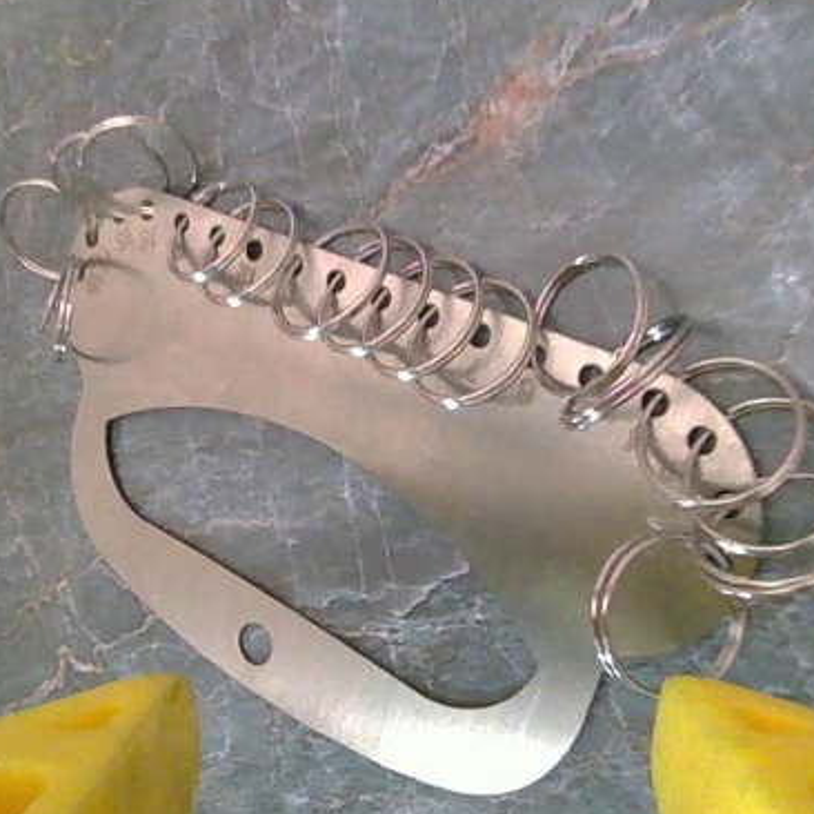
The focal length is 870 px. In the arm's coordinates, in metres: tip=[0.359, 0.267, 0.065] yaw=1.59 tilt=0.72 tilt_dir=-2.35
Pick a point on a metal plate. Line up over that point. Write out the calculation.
Metal plate: at (532, 497)
Where the gripper would land: (587, 628)
Offset right in the picture ≈ -0.010 m
Offset up in the picture ≈ 0.020 m
Picture right, in the arm's axes = (cos(yaw), sin(yaw)) = (cos(1.59), sin(1.59)) = (-0.019, 1.000)
Picture up, in the arm's axes = (-sin(yaw), cos(yaw)) = (-1.000, -0.019)
Move = offset right · picture right + offset up · picture up = -0.010 · (-0.019, 1.000) + 0.020 · (-1.000, -0.019) = (-0.020, -0.010) m
Target = tip + move = (0.359, 0.267) + (-0.020, -0.010) = (0.339, 0.257) m
Distance to move = √((-0.020)² + (-0.010)²) = 0.022 m
Lined up before moving (within 0.02 m)? 0.022 ≥ 0.02, so no
